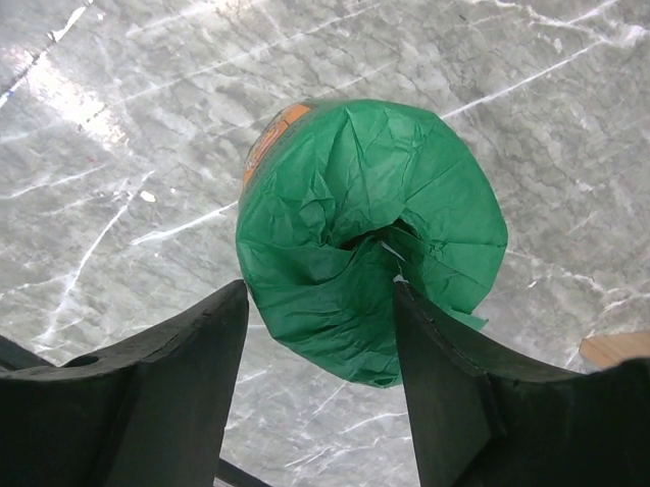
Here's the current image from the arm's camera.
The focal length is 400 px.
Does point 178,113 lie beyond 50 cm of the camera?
No.
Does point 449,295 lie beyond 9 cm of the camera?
Yes.
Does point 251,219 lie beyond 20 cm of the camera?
No.
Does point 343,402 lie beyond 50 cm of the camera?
No.
